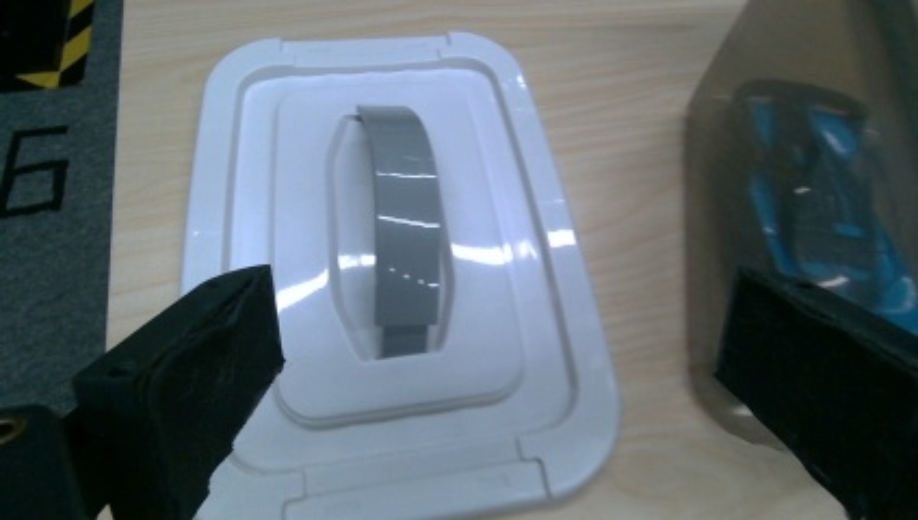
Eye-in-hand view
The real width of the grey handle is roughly 2.4 centimeters.
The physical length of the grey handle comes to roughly 10.3 centimeters.
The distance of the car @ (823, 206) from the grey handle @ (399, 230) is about 15.9 centimeters.
